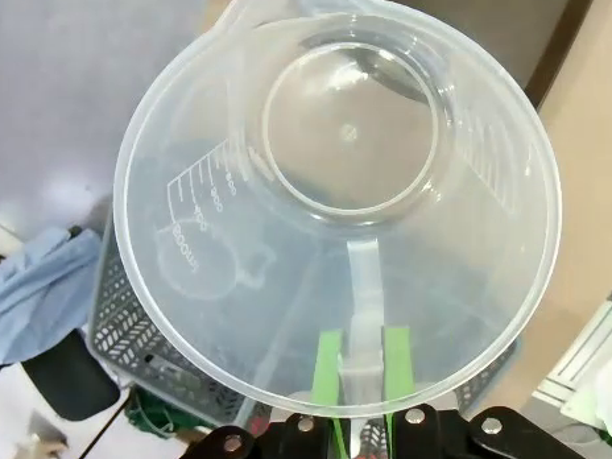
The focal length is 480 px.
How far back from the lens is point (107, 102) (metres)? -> about 1.599 metres
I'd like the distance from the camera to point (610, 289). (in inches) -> about 20.6 inches
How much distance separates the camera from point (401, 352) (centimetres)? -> about 12.3 centimetres
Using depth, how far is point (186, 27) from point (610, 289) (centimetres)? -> about 141.3 centimetres
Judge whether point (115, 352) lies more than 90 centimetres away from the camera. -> no
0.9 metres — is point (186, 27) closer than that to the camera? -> no
